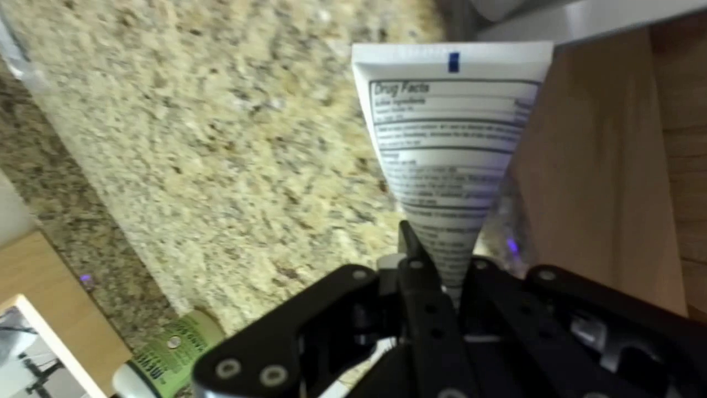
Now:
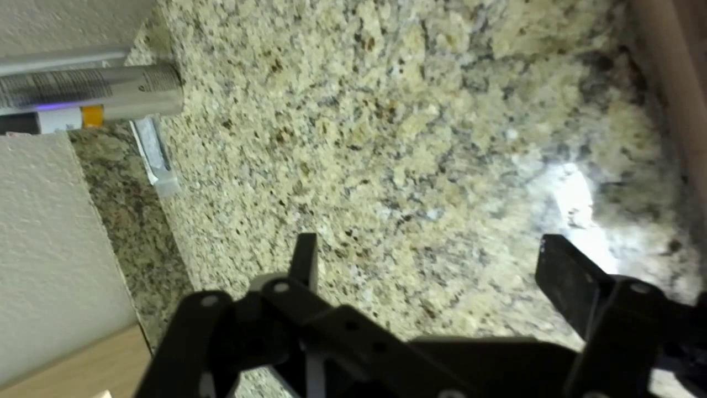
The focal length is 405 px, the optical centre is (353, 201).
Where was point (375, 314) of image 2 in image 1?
[252, 204]
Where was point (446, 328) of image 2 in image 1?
[306, 212]
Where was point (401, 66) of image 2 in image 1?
out of view
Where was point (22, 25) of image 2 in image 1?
out of view
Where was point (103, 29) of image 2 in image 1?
out of view
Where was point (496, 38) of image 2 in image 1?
out of view
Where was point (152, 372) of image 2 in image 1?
on the gripper
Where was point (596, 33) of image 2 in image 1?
out of view
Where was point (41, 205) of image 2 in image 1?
out of view
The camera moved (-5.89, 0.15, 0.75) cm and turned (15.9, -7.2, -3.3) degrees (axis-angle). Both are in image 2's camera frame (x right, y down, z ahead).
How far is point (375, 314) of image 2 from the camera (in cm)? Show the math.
In image 1: (252, 204)
Lens distortion: small
Corrected for the turn = (252, 204) rotated by (-15.9, 7.2, 3.3) degrees = (299, 314)
Disparity in x = 299 − 375 = -76 px
Pixels from centre = 299 − 353 = -54 px
Depth = (focal length × move right − pixels from centre × move ahead) ÷ disparity = (405 × (-5.89) − (-54) × 0.75) ÷ (-76) = (-2385.45 − (-40.5)) ÷ (-76) = -2344.95 ÷ (-76) = 30.9 cm
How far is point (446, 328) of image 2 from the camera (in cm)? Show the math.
In image 1: (306, 212)
Lens distortion: small
Corrected for the turn = (306, 212) rotated by (-15.9, 7.2, 3.3) degrees = (352, 327)
Disparity in x = 352 − 446 = -94 px
Pixels from centre = 352 − 353 = -1 px
Depth = (focal length × move right − pixels from centre × move ahead) ÷ disparity = (405 × (-5.89) − (-1) × 0.75) ÷ (-94) = (-2385.45 − (-0.75)) ÷ (-94) = -2384.7 ÷ (-94) = 25.4 cm
